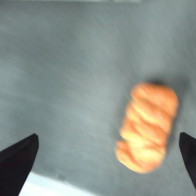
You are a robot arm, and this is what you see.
How far past the fingertips, in the pointing direction, is the bread seen at (148, 127)?
[a] 9.5 cm
[b] 13.6 cm
[c] 19.4 cm
[a]
left or right to line up w/ the bread seen at (148, 127)?
[a] right
[b] left
[a]
